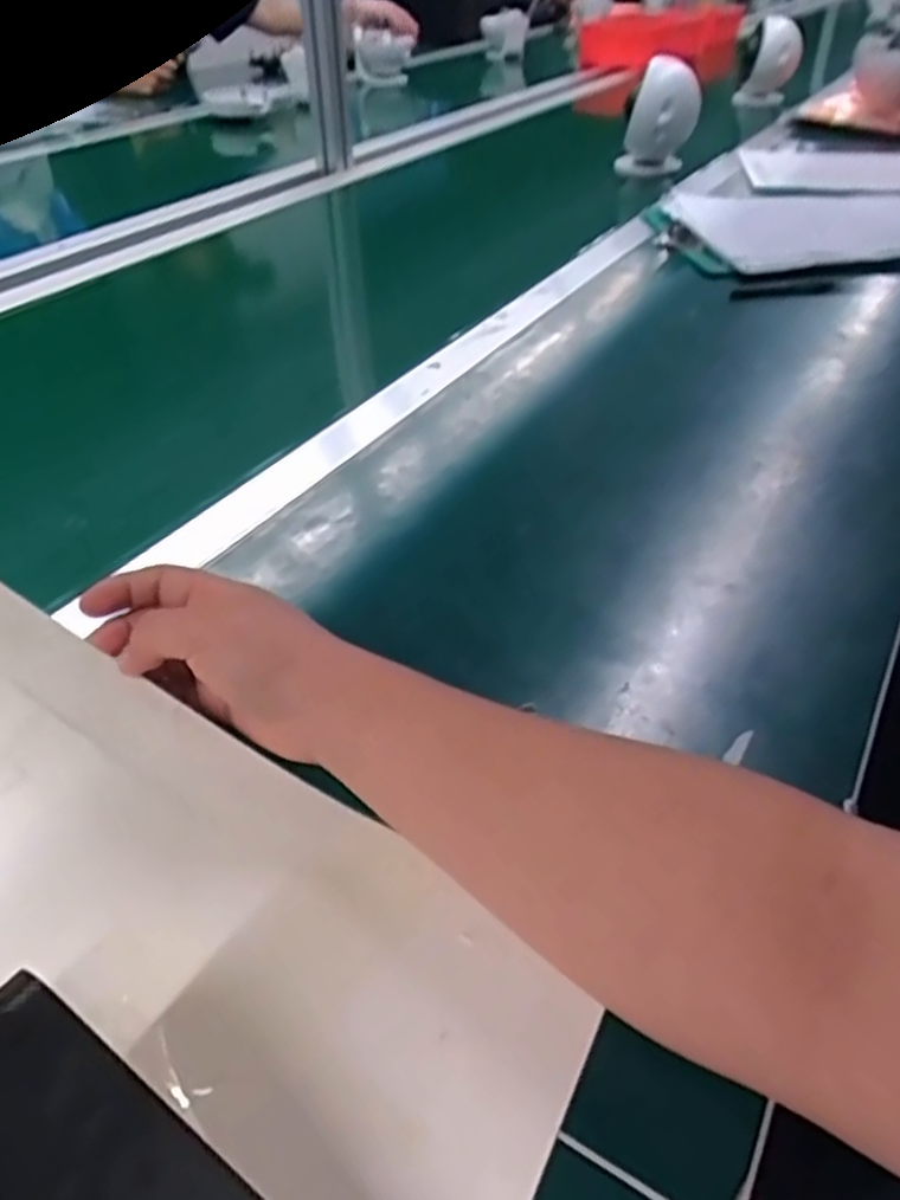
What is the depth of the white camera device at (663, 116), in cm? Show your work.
Endpoints: (677, 57), (641, 178)
True span: about 17.0 cm
Span in the image = sqrt((677 - 641)^2 + (178 - 57)^2) = 126 px
Focal length: about 820 px
Distance = focal length * true span / span in the image = 820 * 17.0 / 126 = 110.6 cm
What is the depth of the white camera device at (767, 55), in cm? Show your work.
Endpoints: (768, 15), (768, 107)
True span: about 16.5 cm
Span in the image = 107 - 15 = 92 px
Distance = focal length * true span / span in the image = 820 * 16.5 / 92 = 147.1 cm
